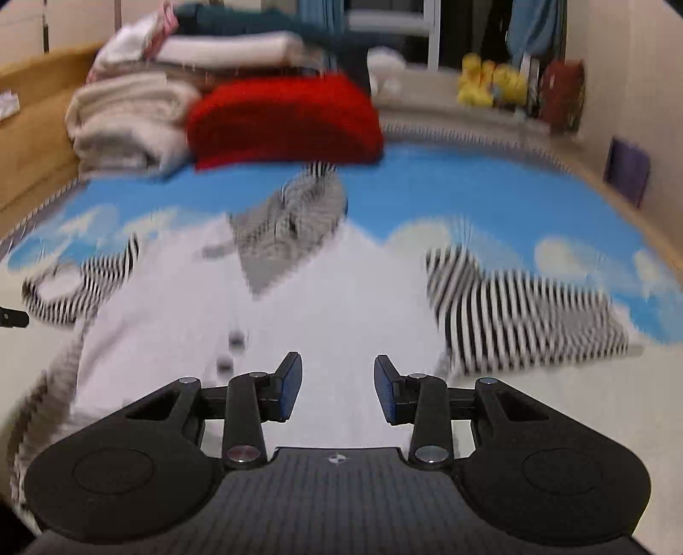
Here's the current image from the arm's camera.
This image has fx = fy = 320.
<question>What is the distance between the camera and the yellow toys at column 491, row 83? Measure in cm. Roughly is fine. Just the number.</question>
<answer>109</answer>
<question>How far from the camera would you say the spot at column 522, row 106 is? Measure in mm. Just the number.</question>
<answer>1111</answer>
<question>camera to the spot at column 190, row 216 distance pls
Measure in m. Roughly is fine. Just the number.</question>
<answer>0.67</answer>
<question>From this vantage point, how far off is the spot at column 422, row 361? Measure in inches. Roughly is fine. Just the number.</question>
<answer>15</answer>
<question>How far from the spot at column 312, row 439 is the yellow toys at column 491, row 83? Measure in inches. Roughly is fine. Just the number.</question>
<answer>59</answer>
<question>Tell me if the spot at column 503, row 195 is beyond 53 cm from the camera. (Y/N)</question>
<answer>Y.</answer>
